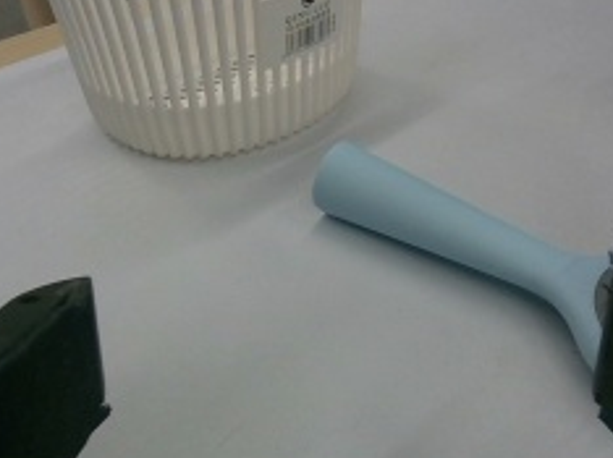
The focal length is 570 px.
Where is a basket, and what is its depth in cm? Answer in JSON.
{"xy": [203, 51], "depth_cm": 23.1}
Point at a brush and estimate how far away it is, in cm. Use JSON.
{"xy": [483, 229], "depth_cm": 21.2}
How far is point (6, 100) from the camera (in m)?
0.330
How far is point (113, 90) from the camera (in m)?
0.257
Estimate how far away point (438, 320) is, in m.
0.209
